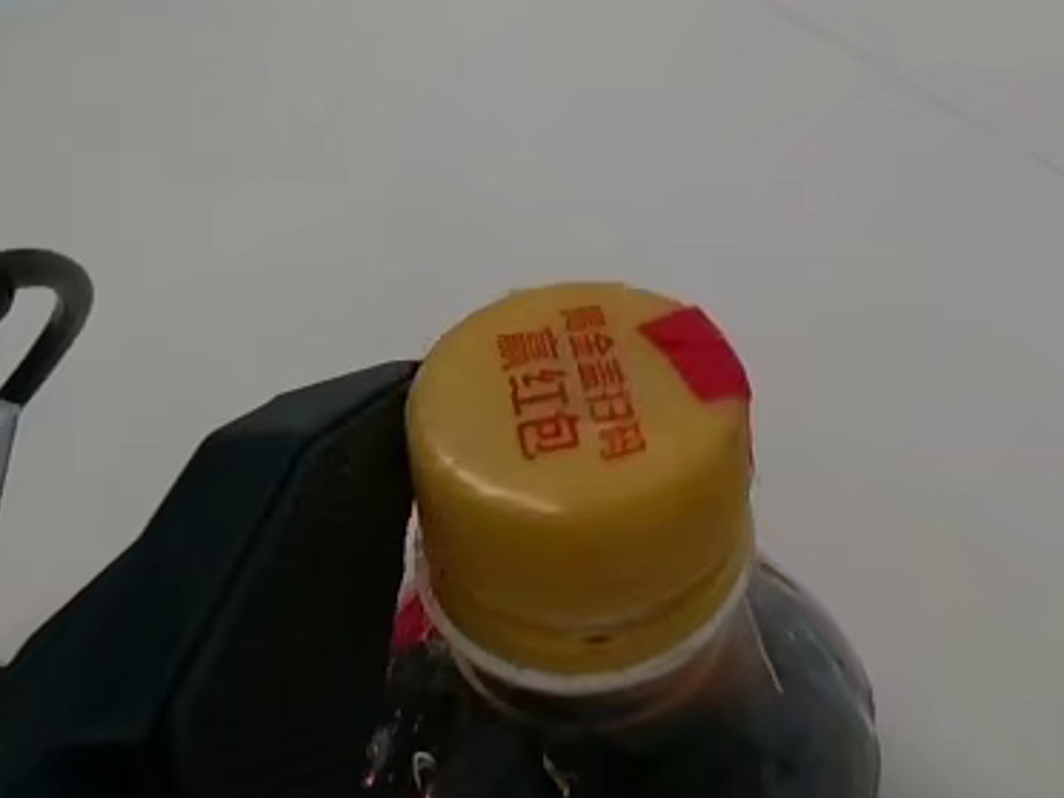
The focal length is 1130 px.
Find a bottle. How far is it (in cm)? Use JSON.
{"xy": [622, 762], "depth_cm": 10.0}
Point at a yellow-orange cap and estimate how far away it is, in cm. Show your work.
Position in the image: (579, 416)
Endpoints: (572, 284), (588, 672)
Apparent size = √((588 - 572)² + (672 - 284)²) = 388 px
True size ≈ 3.2 cm
Depth = focal length · true size / apparent size = 1130 · 3.2 / 388 = 9.3 cm
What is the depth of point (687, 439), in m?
0.09
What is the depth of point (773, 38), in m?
0.41
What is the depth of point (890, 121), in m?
0.37
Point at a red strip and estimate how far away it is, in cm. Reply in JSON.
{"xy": [693, 344], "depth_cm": 9.4}
